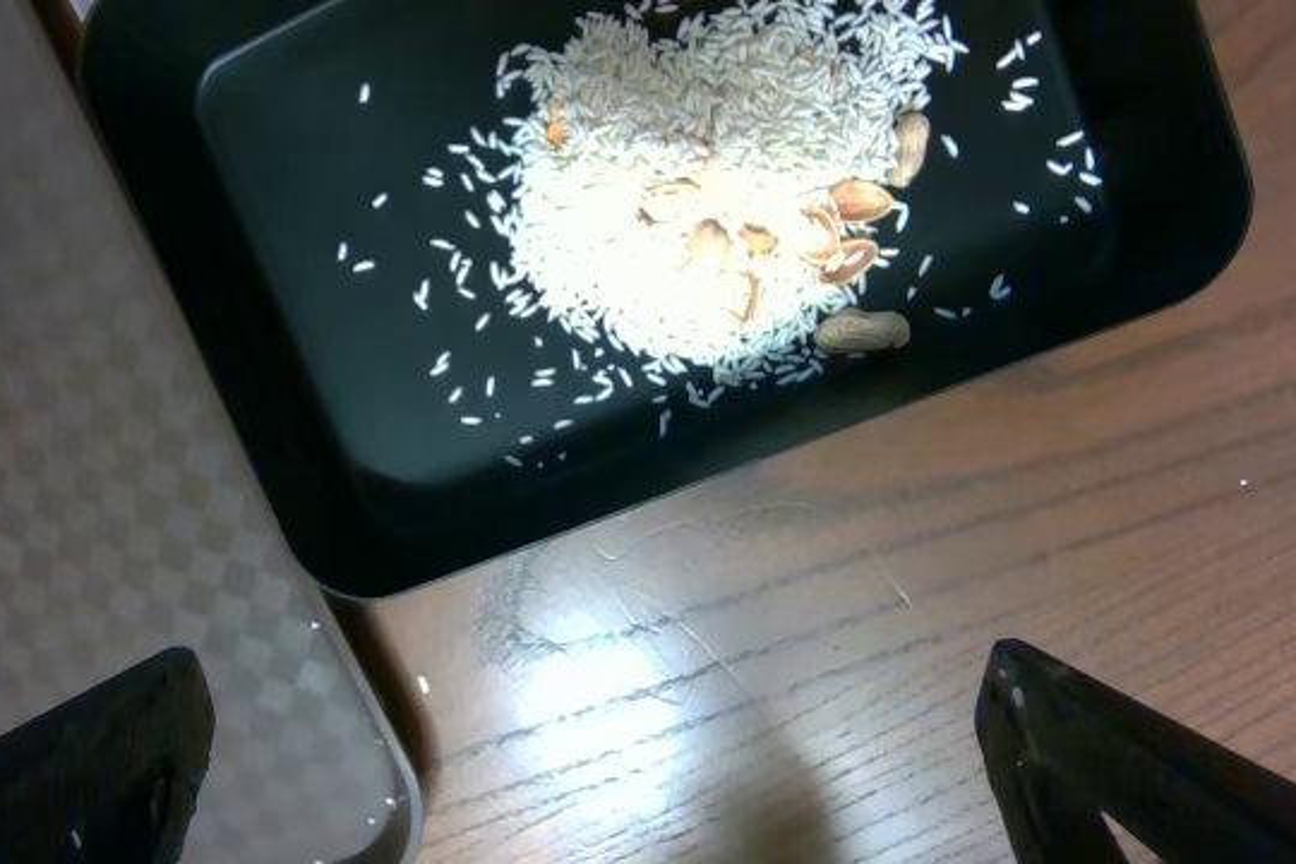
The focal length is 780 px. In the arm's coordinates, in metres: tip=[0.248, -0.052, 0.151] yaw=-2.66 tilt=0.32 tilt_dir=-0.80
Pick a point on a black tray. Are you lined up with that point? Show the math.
Black tray: pixel (258, 159)
Going straight down, the gripper lands at: (625, 491)
Offset right in the image: about -0.121 m
Offset up in the image: about 0.103 m
Image right, in the arm's axes = (cos(yaw), sin(yaw)) = (cos(-2.66), sin(-2.66)) = (-0.886, -0.463)
Image up, in the arm's axes = (-sin(yaw), cos(yaw)) = (0.463, -0.886)
Move = offset right * image right + offset up * image up = -0.121 * (-0.886, -0.463) + 0.103 * (0.463, -0.886) = (0.155, -0.035) m
Target = tip + move = (0.248, -0.052) + (0.155, -0.035) = (0.403, -0.087) m
Distance to move = sqrt(0.155^2 + (-0.035)^2) = 0.159 m
Lined up (within 0.02 m)? 0.159 >= 0.02, so no
